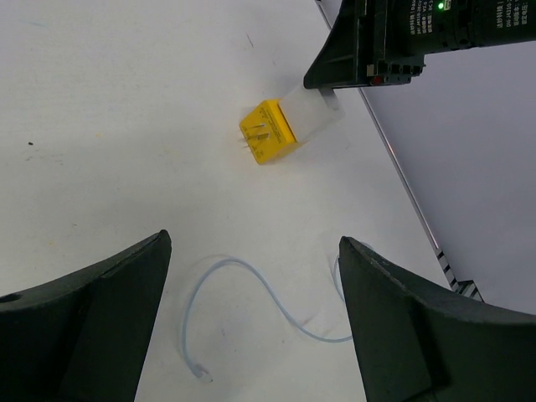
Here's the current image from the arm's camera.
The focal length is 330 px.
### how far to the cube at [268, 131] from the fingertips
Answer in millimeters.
Roughly 262 millimeters.

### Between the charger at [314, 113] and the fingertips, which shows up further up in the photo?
The charger at [314, 113].

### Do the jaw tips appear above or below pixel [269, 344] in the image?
Above.

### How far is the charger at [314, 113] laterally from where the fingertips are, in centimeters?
Right: 5.5 centimeters.

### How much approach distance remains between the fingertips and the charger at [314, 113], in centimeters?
Roughly 22.1 centimeters.

